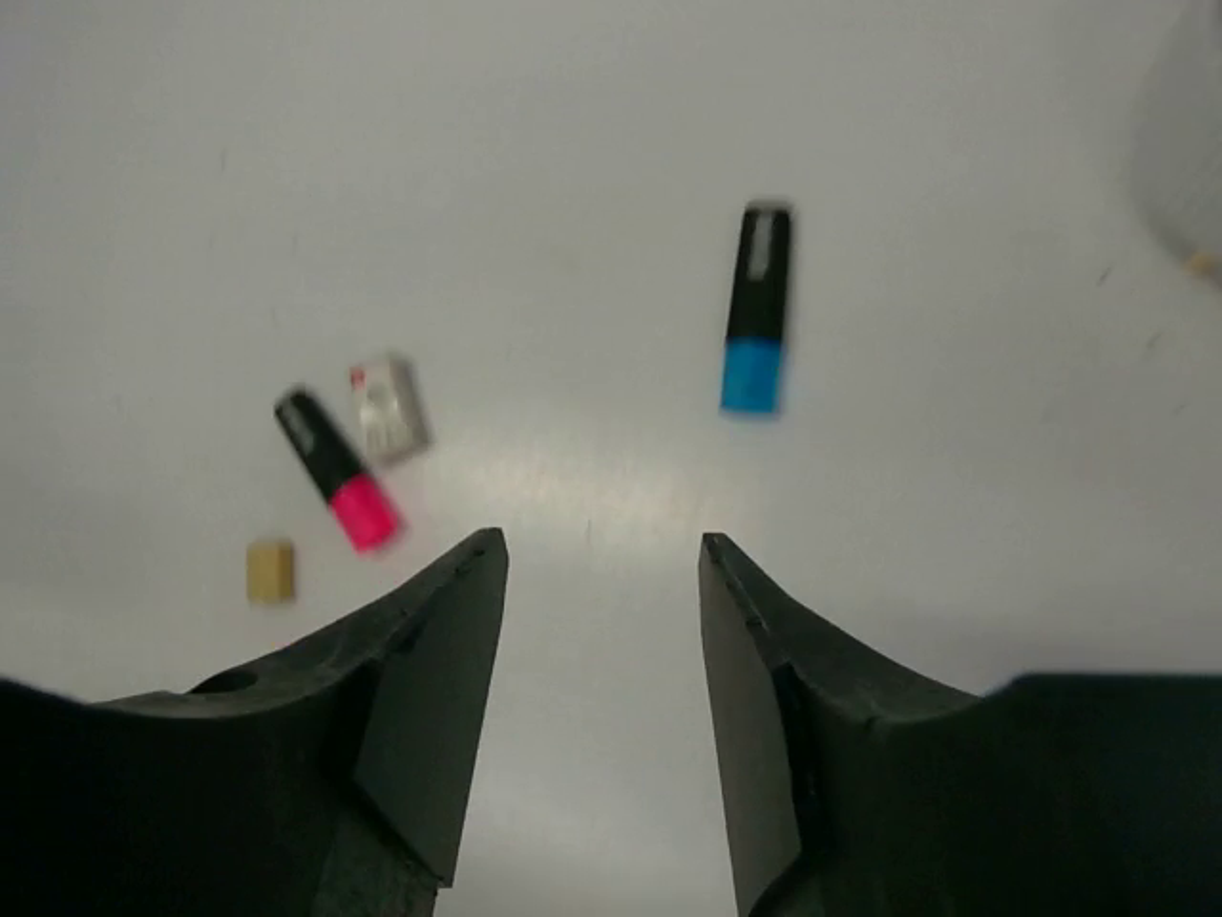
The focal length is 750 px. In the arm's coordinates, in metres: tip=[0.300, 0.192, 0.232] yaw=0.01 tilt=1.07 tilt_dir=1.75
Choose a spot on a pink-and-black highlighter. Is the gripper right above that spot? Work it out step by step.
Pink-and-black highlighter: at (371, 524)
Where the gripper would land: (756, 569)
Error right in the picture ≈ -0.199 m
Error up in the picture ≈ 0.024 m
Picture right, in the arm's axes = (cos(yaw), sin(yaw)) = (cos(0.01), sin(0.01)) = (1.000, 0.010)
Picture up, in the arm's axes = (-sin(yaw), cos(yaw)) = (-0.010, 1.000)
Move = error right × picture right + error up × picture up = -0.199 × (1.000, 0.010) + 0.024 × (-0.010, 1.000) = (-0.199, 0.022) m
New position = tip + move = (0.300, 0.192) + (-0.199, 0.022) = (0.101, 0.214) m
Distance to move = √((-0.199)² + 0.022²) = 0.200 m
Lined up (within 0.02 m)? 0.200 ≥ 0.02, so no
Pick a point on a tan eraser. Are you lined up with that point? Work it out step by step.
Tan eraser: at (270, 558)
Where the gripper would land: (756, 569)
Error right in the picture ≈ -0.266 m
Error up in the picture ≈ 0.007 m
Picture right, in the arm's axes = (cos(yaw), sin(yaw)) = (cos(0.01), sin(0.01)) = (1.000, 0.010)
Picture up, in the arm's axes = (-sin(yaw), cos(yaw)) = (-0.010, 1.000)
Move = error right × picture right + error up × picture up = -0.266 × (1.000, 0.010) + 0.007 × (-0.010, 1.000) = (-0.266, 0.004) m
New position = tip + move = (0.300, 0.192) + (-0.266, 0.004) = (0.034, 0.196) m
Distance to move = √((-0.266)² + 0.004²) = 0.266 m
Lined up (within 0.02 m)? 0.266 ≥ 0.02, so no
